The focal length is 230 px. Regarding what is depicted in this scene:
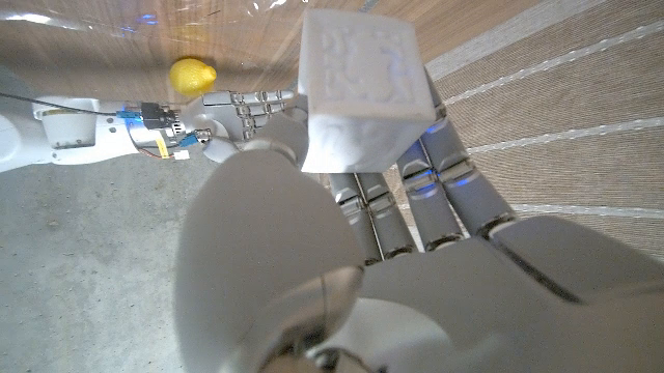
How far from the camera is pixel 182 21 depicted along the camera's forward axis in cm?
30.7

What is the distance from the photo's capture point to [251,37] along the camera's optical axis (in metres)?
0.36

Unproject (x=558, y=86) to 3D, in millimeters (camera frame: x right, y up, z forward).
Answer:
(340, 155, 346)

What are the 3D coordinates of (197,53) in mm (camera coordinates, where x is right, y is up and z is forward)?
(-224, 220, 380)

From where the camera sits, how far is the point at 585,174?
332 millimetres

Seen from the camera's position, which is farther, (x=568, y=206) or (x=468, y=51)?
(x=468, y=51)

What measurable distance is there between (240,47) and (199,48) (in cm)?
6.2

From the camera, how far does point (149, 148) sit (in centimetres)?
34.7

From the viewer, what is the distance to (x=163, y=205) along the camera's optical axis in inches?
33.16

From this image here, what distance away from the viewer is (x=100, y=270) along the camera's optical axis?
29.73 inches

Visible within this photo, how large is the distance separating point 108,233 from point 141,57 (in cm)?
67.0

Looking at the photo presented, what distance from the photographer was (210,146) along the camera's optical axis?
37.3cm

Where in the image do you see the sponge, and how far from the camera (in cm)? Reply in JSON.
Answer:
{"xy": [193, 76], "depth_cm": 39.3}

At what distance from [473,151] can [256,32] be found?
0.44 m

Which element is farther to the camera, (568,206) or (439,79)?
(439,79)

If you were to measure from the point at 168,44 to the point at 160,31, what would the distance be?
30mm

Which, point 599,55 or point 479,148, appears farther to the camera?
point 479,148

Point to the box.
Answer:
(361, 88)

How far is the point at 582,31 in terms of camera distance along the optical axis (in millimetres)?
321
